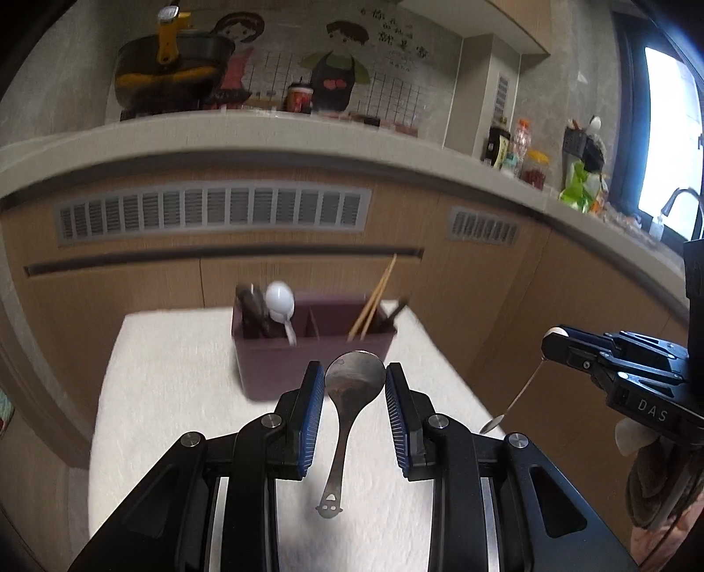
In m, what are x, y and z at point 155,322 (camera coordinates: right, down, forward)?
(-0.342, 0.044, 0.378)

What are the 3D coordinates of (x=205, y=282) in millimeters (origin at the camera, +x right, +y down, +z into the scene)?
(-257, -27, 425)

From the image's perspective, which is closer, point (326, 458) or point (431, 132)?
point (326, 458)

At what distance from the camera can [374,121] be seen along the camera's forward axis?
0.566 meters

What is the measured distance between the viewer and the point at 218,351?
1.208 ft

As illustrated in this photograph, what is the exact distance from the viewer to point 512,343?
780mm

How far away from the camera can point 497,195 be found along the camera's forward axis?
0.557 metres

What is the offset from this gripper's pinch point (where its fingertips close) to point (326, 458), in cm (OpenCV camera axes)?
(-2.9, 14.6, 13.5)

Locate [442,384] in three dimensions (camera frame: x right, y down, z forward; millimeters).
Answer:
(143, 137, 395)

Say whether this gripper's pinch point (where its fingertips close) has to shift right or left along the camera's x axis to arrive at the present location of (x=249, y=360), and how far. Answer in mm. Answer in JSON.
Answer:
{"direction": "left", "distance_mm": 110}

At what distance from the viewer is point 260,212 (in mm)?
399

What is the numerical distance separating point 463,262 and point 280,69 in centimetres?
86.0

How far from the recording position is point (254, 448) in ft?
0.218

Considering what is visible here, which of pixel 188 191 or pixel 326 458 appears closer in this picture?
pixel 326 458

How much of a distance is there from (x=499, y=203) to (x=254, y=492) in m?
0.706

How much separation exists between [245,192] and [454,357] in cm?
80.1

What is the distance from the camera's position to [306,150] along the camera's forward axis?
0.351 metres

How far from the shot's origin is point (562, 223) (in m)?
0.575

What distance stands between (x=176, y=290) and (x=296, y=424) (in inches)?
17.44

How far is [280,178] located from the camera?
0.382 metres

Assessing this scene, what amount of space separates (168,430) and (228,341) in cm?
17.8

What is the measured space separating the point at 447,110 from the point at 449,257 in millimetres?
813

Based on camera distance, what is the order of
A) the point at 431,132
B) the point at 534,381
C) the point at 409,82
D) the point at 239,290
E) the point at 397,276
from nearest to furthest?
1. the point at 239,290
2. the point at 397,276
3. the point at 534,381
4. the point at 409,82
5. the point at 431,132

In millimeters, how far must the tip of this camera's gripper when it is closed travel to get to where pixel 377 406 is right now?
243

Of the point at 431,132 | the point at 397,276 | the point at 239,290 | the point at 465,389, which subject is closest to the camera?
the point at 239,290

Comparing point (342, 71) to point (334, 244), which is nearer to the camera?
point (334, 244)

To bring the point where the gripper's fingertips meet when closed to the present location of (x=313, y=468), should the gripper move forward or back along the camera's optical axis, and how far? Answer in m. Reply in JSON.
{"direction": "forward", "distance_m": 0.120}
